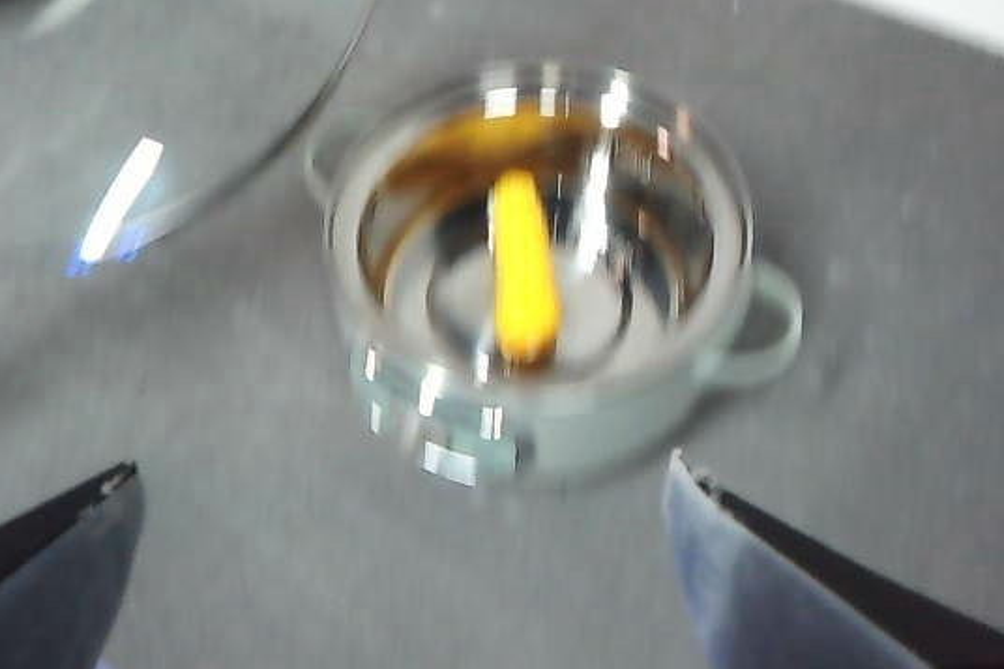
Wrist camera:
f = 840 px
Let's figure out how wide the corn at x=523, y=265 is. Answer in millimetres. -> Probably around 39 mm.
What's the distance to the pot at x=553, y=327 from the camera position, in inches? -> Somewhere near 20.7 in.
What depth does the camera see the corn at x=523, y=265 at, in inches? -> It's about 21.2 in away.
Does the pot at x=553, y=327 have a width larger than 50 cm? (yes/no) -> no
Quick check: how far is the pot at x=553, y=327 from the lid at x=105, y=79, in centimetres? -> Approximately 48.5 cm.
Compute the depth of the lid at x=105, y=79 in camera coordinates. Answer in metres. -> I'd say 0.759 m.
